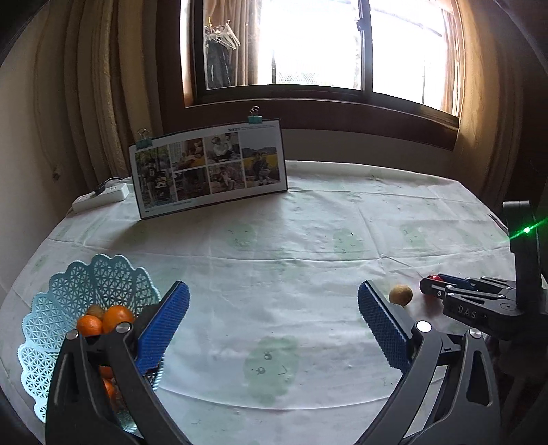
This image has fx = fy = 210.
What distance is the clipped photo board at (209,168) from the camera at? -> The photo places the clipped photo board at (209,168) at a depth of 364 mm.
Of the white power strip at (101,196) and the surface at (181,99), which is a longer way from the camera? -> For the white power strip at (101,196) versus the surface at (181,99), the deeper object is the surface at (181,99).
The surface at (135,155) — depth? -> From the viewpoint of this photo, the surface at (135,155) is 314 mm away.
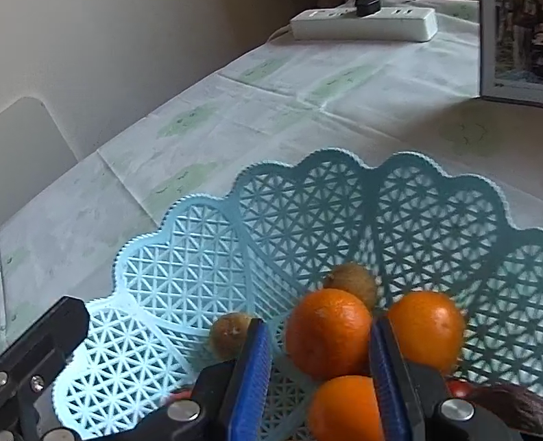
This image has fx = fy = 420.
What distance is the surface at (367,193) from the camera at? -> The photo places the surface at (367,193) at a depth of 215 mm.
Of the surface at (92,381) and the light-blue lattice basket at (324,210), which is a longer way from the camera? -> For the surface at (92,381) versus the light-blue lattice basket at (324,210), the deeper object is the light-blue lattice basket at (324,210).
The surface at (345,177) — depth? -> From the viewpoint of this photo, the surface at (345,177) is 218 mm away.
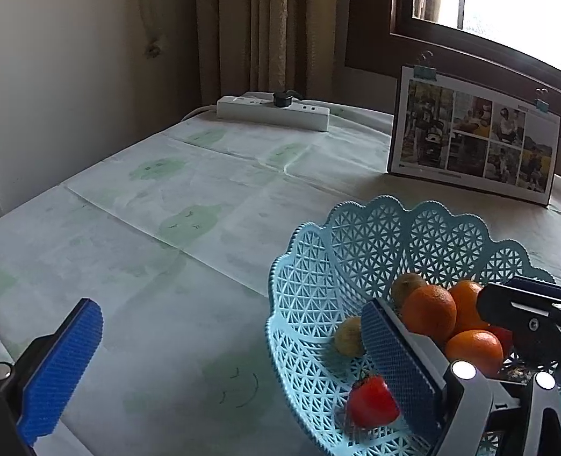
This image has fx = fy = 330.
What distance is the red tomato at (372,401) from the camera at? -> The photo places the red tomato at (372,401) at a depth of 151 mm.
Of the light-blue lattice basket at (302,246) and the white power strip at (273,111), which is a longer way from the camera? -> For the light-blue lattice basket at (302,246) versus the white power strip at (273,111), the deeper object is the white power strip.
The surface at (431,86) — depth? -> From the viewpoint of this photo, the surface at (431,86) is 374 mm away.
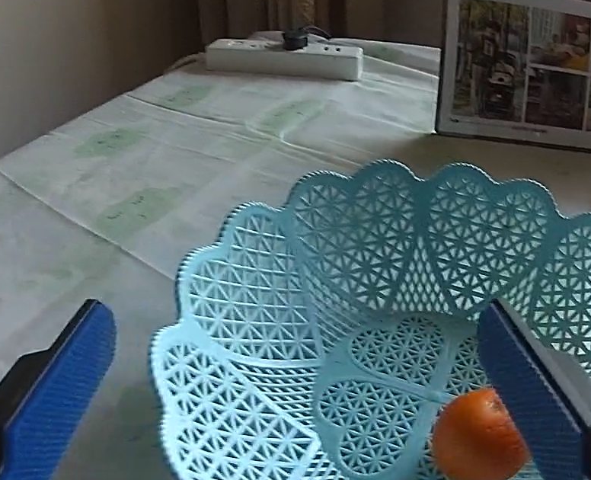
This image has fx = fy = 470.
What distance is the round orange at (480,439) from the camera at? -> The photo places the round orange at (480,439) at a depth of 140 mm.
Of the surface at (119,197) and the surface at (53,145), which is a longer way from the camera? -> For the surface at (119,197) versus the surface at (53,145), the deeper object is the surface at (53,145).
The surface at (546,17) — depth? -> From the viewpoint of this photo, the surface at (546,17) is 346 mm away.
